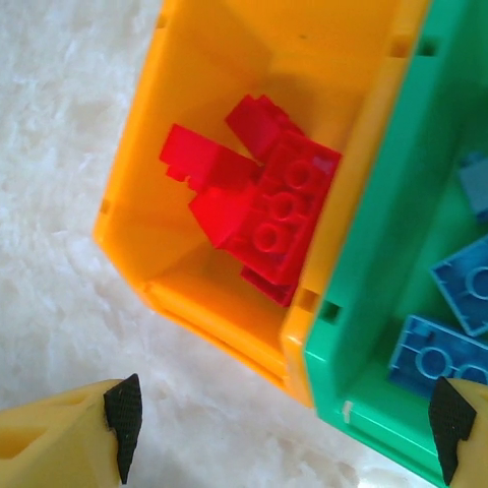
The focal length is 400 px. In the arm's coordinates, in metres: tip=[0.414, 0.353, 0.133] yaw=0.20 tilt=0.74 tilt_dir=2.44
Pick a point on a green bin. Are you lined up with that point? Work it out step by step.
Green bin: at (364, 334)
Where the gripper would land if lowered vertically: (394, 346)
Error right in the picture: about -0.003 m
Error up in the picture: about 0.009 m
Picture right, in the arm's axes = (cos(yaw), sin(yaw)) = (cos(0.20), sin(0.20)) = (0.980, 0.199)
Picture up, in the arm's axes = (-sin(yaw), cos(yaw)) = (-0.199, 0.980)
Move = error right * picture right + error up * picture up = -0.003 * (0.980, 0.199) + 0.009 * (-0.199, 0.980) = (-0.005, 0.008) m
New position = tip + move = (0.414, 0.353) + (-0.005, 0.008) = (0.409, 0.361) m
Length of the move = sqrt((-0.005)^2 + 0.008^2) = 0.009 m
Lined up (within 0.02 m)? 0.009 < 0.02, so yes
